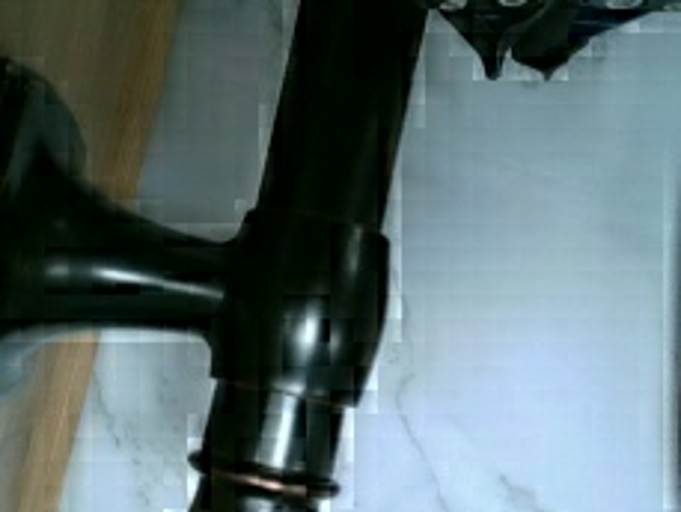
Q1. Camera distance of the point at <233, 391>? Give it in centimeters. Roughly is fine. Leave out the unit.
A1. 13

Q2. Is the separation between the point at <257, 462> and the camera under 20cm?
A2. Yes.

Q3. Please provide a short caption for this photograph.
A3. A glossy black fixture with a side branch and a thin copper-toned ring stands out against a pale, veined surface.

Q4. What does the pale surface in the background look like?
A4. White marble with grey veining

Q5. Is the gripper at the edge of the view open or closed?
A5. The dark, pointed tips at the top edge appear close together, but too little is visible to determine whether the gripper is open or closed.

